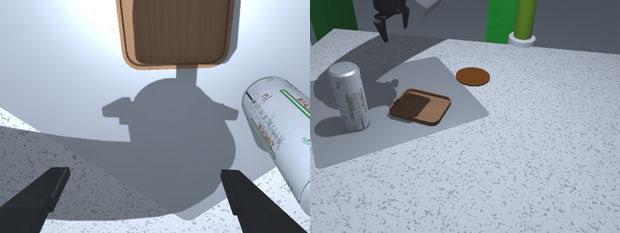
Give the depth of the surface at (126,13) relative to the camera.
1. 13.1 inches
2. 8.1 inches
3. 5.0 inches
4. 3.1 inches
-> 2. 8.1 inches
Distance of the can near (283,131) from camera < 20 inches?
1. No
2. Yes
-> 2. Yes
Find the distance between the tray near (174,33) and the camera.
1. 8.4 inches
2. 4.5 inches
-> 1. 8.4 inches
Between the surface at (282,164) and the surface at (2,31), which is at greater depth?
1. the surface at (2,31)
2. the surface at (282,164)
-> 1. the surface at (2,31)
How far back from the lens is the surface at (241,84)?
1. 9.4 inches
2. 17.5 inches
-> 1. 9.4 inches
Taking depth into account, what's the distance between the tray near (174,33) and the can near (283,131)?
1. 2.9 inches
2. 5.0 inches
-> 2. 5.0 inches
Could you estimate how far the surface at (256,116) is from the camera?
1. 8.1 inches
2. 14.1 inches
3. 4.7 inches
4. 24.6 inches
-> 1. 8.1 inches
